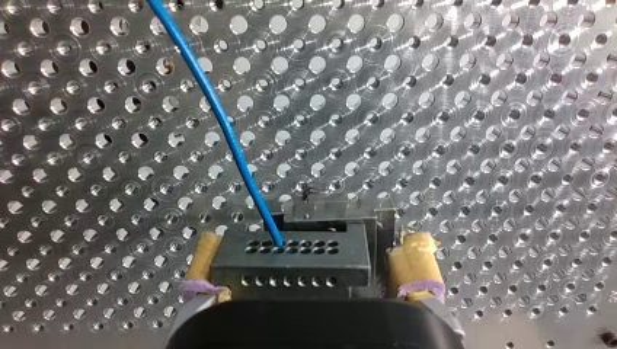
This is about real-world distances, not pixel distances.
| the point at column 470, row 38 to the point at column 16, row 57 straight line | 23.5 centimetres. |
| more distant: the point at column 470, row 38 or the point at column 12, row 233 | The point at column 12, row 233. |
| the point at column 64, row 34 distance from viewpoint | 22.3 centimetres. |
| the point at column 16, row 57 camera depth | 22.6 centimetres. |
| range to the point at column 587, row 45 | 23.2 centimetres. |
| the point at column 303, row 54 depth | 23.0 centimetres. |
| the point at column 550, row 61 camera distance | 23.5 centimetres. |
